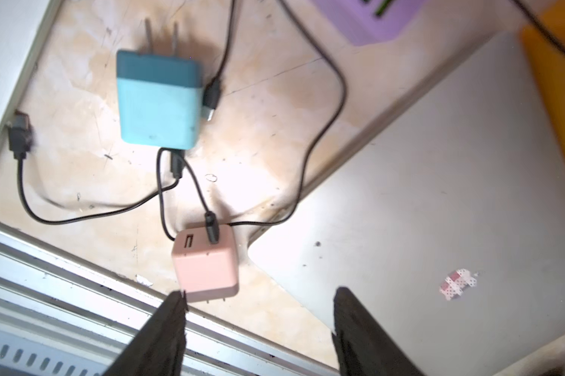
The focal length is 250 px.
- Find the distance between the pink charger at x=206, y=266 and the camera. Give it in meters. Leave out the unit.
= 0.164
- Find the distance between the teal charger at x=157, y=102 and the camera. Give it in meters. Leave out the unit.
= 0.132
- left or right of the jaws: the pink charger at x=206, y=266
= left
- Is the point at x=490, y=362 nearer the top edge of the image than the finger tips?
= no
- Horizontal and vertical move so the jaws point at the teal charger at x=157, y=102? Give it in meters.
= left: 0.053, up: 0.058
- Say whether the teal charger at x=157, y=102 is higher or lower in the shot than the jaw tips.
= higher
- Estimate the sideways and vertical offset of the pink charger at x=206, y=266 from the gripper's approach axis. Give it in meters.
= left: 0.034, down: 0.039
